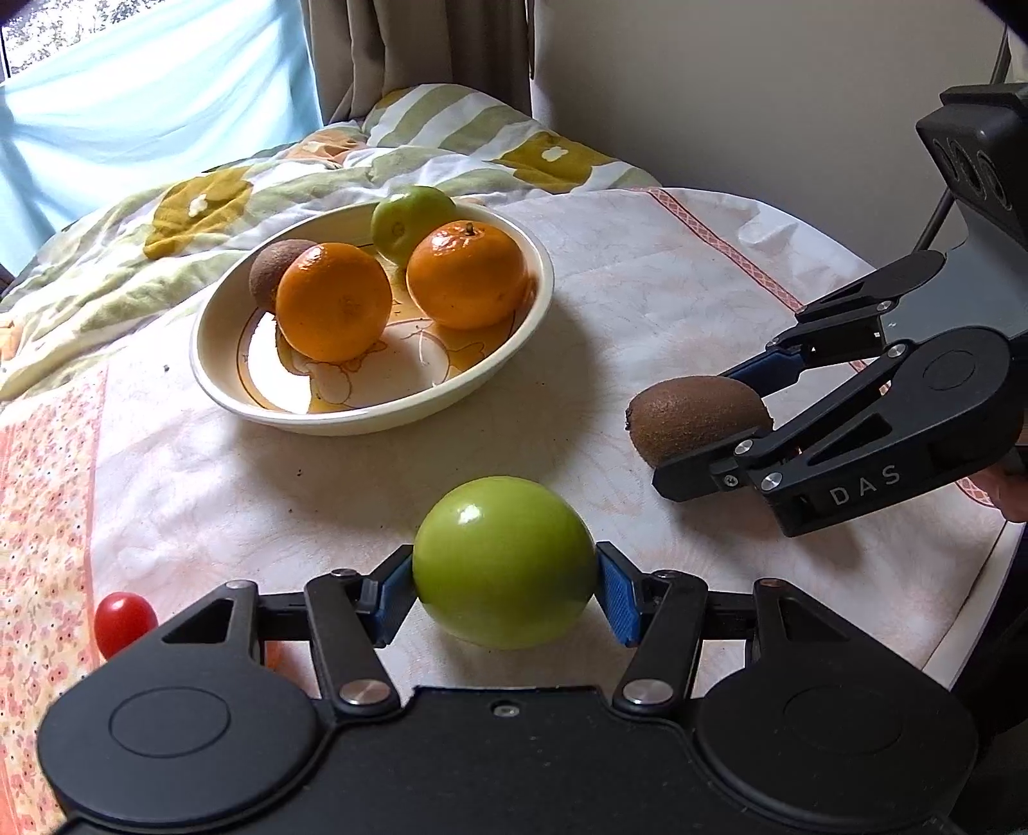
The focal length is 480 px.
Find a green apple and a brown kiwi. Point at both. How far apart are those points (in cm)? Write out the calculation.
Green apple: at (505, 561), depth ≈ 12.2 cm
Brown kiwi: at (680, 415), depth ≈ 18.3 cm
Offset across the image ≈ 8.1 cm
Depth offset = 18.3 − 12.2 = 6.1 cm
Total distance = √(offset across the image² + depth offset²) = √(8.1² + 6.1²) = 10.1 cm
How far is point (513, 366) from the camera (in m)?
0.246
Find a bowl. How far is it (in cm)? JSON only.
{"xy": [423, 367], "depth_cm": 23.8}
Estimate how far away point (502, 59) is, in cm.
106.4
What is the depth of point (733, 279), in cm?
30.3
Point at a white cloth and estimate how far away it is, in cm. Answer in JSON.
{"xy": [205, 497], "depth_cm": 19.8}
